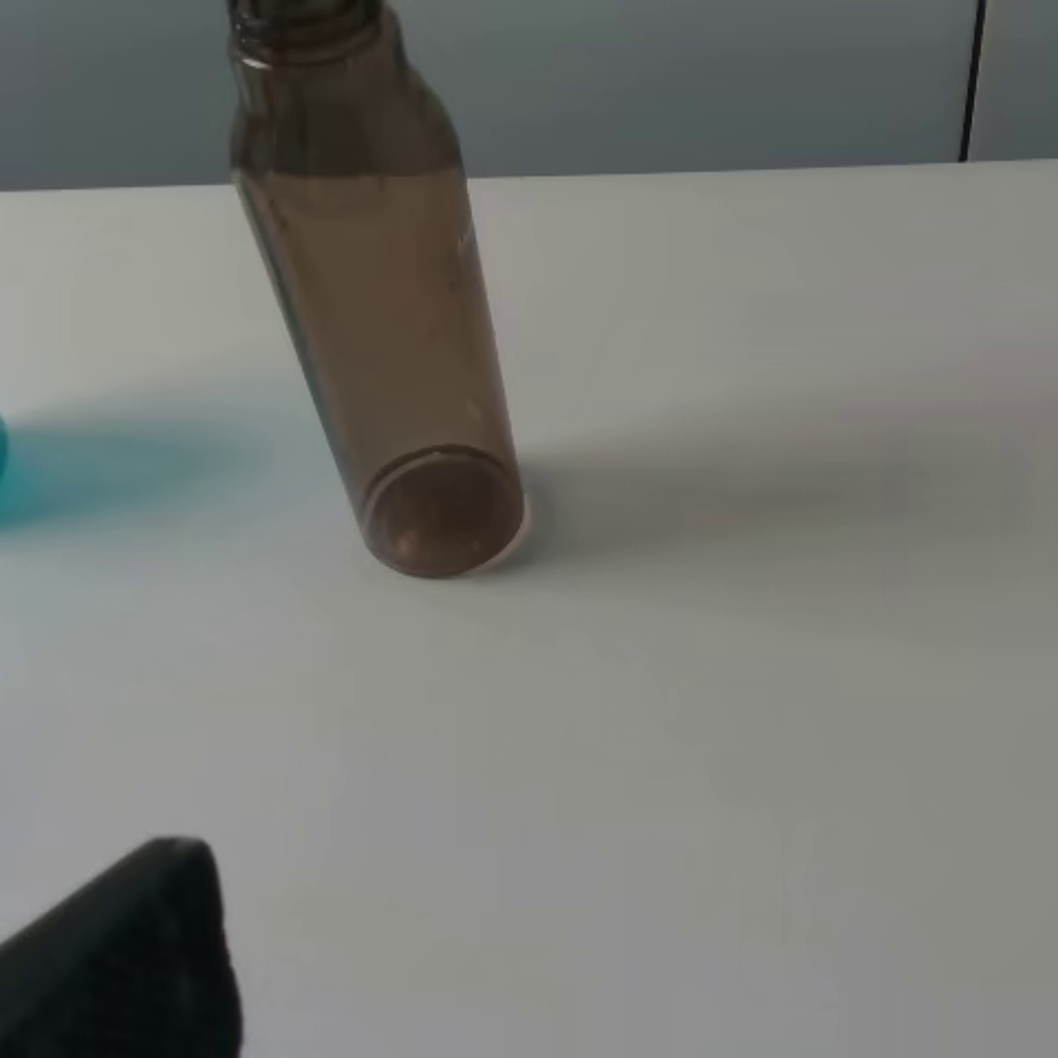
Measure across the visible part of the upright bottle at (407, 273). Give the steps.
Actual span ~ 5.8 cm
Edges: (281, 302), (478, 257)
Span in pixels = sqrt((478 - 281)**2 + (302 - 257)**2) = 202 px
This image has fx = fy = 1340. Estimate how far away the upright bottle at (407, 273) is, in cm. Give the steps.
Distance from the camera = focal length * actual span / span in pixels = 1340 * 5.8 / 202 = 38.5 cm
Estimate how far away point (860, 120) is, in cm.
75.4
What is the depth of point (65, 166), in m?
0.793
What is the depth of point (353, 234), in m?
0.365
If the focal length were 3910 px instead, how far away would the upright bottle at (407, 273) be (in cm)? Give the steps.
Distance from the camera = focal length * actual span / span in pixels = 3910 * 5.8 / 202 = 112.3 cm
